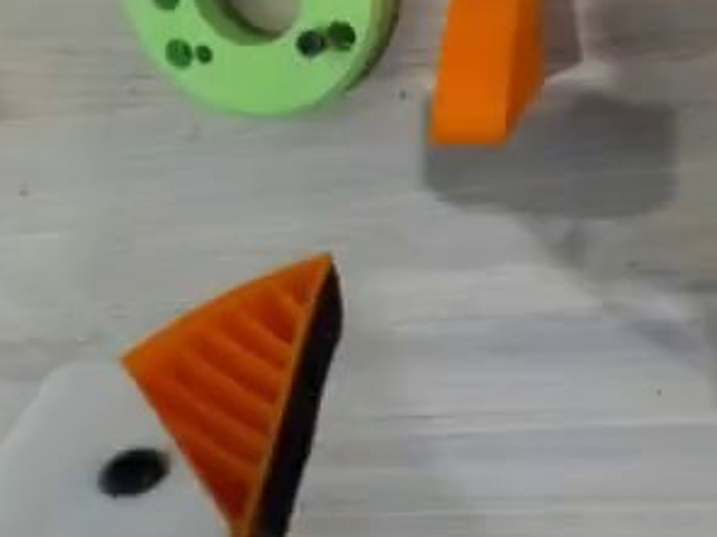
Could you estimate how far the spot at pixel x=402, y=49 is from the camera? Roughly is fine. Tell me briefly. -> Along the camera's viewing axis, the spot at pixel x=402, y=49 is 312 mm out.
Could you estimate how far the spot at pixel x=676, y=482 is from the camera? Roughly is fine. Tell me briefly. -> Along the camera's viewing axis, the spot at pixel x=676, y=482 is 345 mm out.
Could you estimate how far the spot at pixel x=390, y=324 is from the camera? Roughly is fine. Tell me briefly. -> Along the camera's viewing axis, the spot at pixel x=390, y=324 is 355 mm out.
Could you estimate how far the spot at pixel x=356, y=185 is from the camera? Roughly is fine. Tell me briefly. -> Along the camera's viewing axis, the spot at pixel x=356, y=185 is 337 mm out.
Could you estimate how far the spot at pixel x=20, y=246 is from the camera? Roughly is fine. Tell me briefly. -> Along the camera's viewing axis, the spot at pixel x=20, y=246 is 391 mm out.
